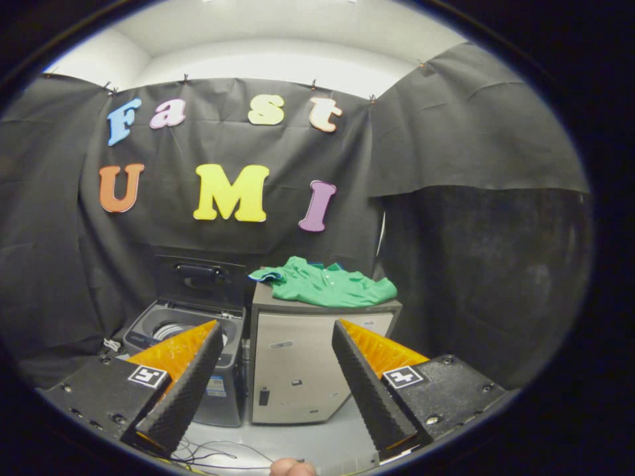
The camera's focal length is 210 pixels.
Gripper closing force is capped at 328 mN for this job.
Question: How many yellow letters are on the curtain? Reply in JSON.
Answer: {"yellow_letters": 2}

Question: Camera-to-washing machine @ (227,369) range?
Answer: 46.9 centimetres

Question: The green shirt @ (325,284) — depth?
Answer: 59.4 centimetres

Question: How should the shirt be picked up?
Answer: Pinch a fold gently and lift slowly.

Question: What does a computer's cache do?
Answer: It keeps frequently used data close at hand so it can be accessed faster.

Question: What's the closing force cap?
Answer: 328 mN

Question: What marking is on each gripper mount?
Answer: Each one has a square black-and-white tag on it.

